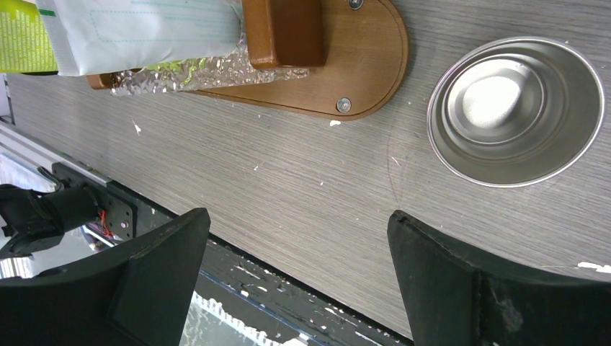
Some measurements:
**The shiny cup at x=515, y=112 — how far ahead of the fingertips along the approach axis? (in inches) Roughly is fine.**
4 in

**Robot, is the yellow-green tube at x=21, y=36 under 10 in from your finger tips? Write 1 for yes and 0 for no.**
1

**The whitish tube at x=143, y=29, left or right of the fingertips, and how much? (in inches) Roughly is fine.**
Left: 3 in

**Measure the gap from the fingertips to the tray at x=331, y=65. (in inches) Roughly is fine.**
6 in

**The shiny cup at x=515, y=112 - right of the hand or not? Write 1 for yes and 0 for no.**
1

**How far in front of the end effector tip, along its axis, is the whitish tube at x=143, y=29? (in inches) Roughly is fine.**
3 in

